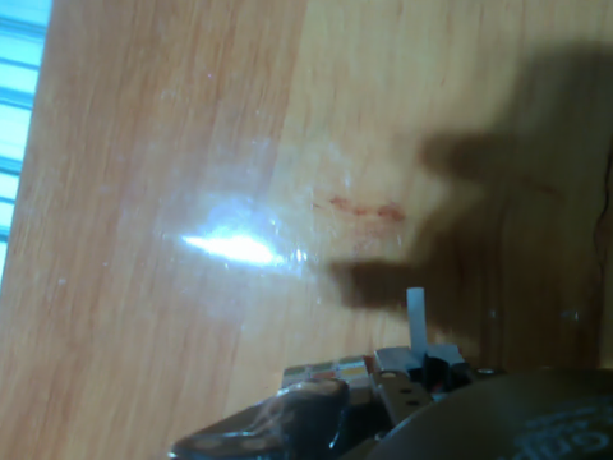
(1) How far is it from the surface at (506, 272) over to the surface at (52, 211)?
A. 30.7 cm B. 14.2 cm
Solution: A.
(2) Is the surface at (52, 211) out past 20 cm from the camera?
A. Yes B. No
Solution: A.
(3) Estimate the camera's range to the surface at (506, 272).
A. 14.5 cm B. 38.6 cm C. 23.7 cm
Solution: B.
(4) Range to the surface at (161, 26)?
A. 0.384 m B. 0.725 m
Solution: A.
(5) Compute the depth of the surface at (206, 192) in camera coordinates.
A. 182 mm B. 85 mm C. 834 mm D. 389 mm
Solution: D.
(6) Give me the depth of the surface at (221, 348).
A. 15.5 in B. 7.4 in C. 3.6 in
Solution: A.
